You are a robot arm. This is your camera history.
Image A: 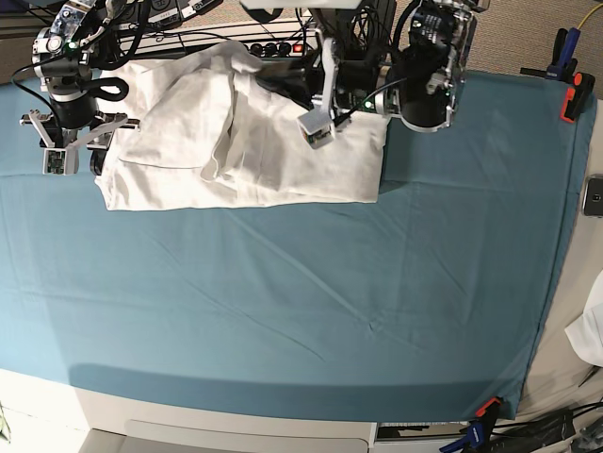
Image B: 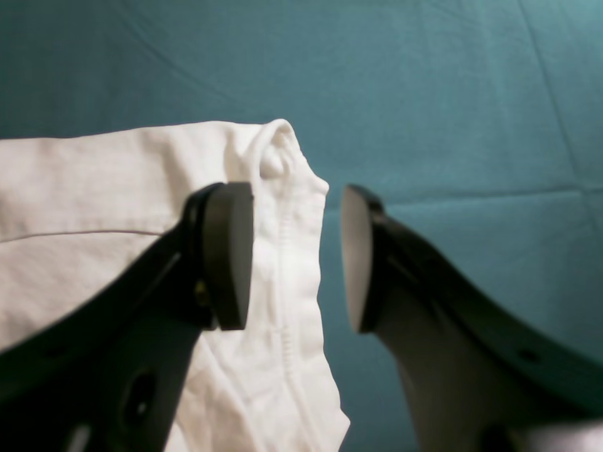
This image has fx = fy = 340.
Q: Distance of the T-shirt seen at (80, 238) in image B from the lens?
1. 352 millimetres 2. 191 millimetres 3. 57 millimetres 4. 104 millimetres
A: 2. 191 millimetres
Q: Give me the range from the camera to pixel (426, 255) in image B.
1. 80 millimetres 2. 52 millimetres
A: 1. 80 millimetres
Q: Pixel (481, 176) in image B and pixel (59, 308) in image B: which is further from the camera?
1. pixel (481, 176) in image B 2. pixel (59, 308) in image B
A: 1. pixel (481, 176) in image B
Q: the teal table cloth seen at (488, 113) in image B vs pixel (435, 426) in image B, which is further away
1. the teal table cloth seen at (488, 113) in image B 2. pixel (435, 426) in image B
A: 1. the teal table cloth seen at (488, 113) in image B
